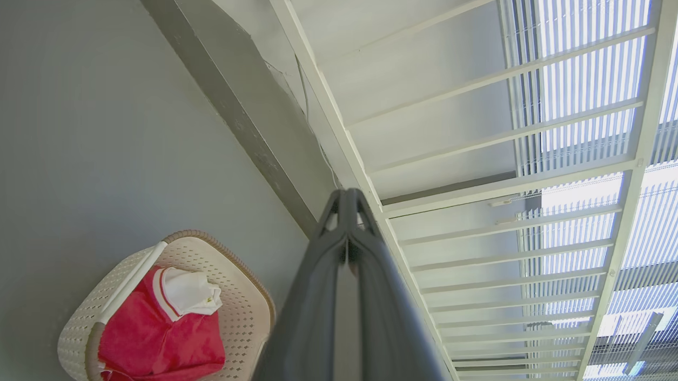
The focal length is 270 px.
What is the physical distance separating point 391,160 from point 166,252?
0.928 meters

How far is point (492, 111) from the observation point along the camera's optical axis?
3.162 ft

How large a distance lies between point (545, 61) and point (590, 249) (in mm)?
869

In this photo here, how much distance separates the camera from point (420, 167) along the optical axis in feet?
3.761

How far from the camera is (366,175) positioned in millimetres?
930

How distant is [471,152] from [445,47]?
42.7 centimetres

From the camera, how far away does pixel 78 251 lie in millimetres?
371

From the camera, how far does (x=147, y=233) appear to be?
1.541ft

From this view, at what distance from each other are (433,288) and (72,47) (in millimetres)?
1517

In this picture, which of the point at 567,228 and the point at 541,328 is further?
the point at 541,328

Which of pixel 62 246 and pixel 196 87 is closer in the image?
pixel 62 246

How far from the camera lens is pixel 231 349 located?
493 mm

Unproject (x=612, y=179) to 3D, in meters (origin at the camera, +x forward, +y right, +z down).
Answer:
(0.895, 0.967, -0.036)

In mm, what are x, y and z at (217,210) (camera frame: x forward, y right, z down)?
(629, -290, 47)

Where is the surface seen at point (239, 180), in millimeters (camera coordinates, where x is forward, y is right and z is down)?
(720, -271, -28)

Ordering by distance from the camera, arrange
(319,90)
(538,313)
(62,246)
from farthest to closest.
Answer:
(538,313)
(319,90)
(62,246)

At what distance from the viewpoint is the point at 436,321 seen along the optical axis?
1502mm

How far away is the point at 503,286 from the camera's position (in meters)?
1.245

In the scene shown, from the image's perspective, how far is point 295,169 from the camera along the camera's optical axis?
34.03 inches

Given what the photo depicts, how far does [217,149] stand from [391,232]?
28.17 inches

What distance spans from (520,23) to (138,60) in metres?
0.972

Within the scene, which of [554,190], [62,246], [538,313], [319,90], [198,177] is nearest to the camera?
[62,246]
